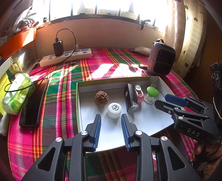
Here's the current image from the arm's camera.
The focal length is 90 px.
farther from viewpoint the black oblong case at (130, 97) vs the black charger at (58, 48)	The black charger.
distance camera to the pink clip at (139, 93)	20.2cm.
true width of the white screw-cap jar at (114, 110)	2.6cm.
